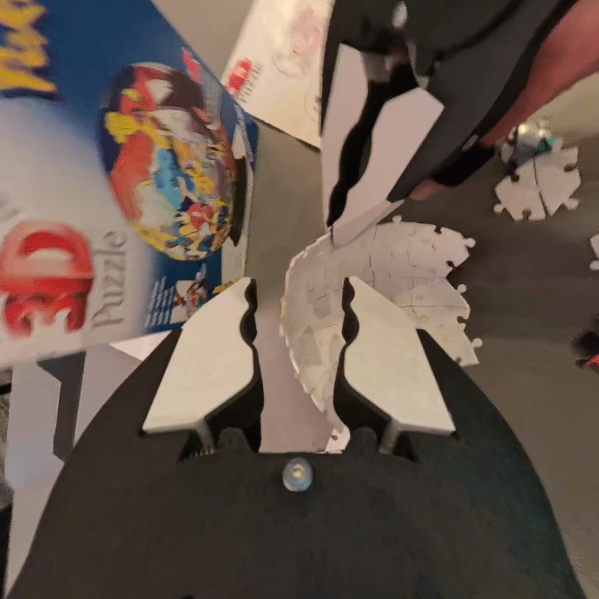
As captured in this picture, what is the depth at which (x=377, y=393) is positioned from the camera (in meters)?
0.068

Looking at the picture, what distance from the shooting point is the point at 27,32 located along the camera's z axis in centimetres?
9.7

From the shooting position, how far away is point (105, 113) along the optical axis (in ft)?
0.413

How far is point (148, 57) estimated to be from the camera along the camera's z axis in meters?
0.140

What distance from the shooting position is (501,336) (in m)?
0.187

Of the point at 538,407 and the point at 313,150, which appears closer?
the point at 538,407

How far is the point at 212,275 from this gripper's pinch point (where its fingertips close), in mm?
106

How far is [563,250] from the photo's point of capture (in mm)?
171

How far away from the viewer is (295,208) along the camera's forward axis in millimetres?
239

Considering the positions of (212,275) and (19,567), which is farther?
(19,567)

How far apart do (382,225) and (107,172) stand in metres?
0.176

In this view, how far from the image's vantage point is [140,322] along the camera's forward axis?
160 mm

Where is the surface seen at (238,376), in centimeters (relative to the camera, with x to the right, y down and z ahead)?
(-1.8, 2.2, 7.3)

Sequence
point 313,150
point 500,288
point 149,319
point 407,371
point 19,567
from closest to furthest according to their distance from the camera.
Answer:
point 407,371 < point 149,319 < point 500,288 < point 313,150 < point 19,567

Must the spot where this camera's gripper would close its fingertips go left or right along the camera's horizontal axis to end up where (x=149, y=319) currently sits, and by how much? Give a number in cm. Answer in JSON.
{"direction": "left", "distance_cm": 9.9}

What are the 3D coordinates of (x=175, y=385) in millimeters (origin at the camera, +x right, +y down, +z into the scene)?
(-35, 24, 71)

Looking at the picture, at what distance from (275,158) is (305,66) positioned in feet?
0.265

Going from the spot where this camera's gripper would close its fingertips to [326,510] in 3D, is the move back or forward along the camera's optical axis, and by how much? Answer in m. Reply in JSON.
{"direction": "back", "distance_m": 0.099}

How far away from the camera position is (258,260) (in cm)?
25.7

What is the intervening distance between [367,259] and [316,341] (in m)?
0.076

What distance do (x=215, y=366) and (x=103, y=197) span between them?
11.8 centimetres

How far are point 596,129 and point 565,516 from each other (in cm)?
26.6

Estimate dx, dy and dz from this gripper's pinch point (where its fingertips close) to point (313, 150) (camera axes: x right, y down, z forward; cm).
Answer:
(1.3, -12.6, 8.7)

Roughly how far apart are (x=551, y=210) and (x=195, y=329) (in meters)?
0.233

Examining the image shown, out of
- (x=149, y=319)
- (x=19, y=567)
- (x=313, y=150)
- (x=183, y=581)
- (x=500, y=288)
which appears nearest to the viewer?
(x=183, y=581)

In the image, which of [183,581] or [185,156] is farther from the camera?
[185,156]

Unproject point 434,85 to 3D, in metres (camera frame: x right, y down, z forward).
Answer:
(0.048, -0.077, 0.090)
